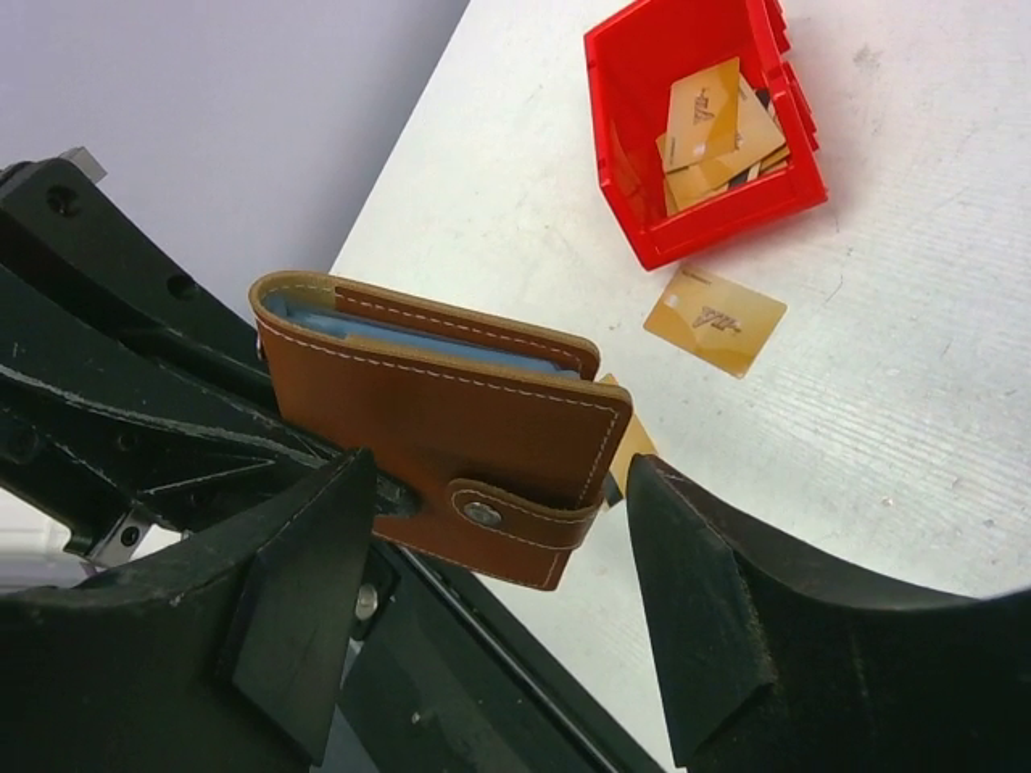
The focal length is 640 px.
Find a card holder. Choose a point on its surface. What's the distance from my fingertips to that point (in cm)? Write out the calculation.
Where the fingertips would meet: at (499, 464), depth ~ 14.9 cm
Card holder: at (434, 427), depth ~ 14.4 cm
Ahead = object depth - fingertip depth = 14.4 - 14.9 = -0.5 cm
Right of the fingertips ~ -1.5 cm
Down from the fingertips ~ -0.9 cm
Distance = sqrt(ahead**2 + right**2 + down**2) = sqrt((-0.5)**2 + (-1.5)**2 + (-0.9)**2) = 1.8 cm
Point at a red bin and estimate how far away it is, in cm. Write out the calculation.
Pixel: (733, 224)
Opposite edges: (595, 149), (799, 88)
Span in the image = sqrt((799 - 595)**2 + (149 - 88)**2) = 213 px
Actual span ~ 12.6 cm
Distance = focal length * actual span / span in the image = 640 * 12.6 / 213 = 37.9 cm
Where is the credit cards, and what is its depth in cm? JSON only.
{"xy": [709, 121], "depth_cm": 45.2}
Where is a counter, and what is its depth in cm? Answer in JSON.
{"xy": [904, 371], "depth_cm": 33.7}
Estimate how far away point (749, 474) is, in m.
0.374
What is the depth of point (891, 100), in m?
0.382
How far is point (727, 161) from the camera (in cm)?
43.1
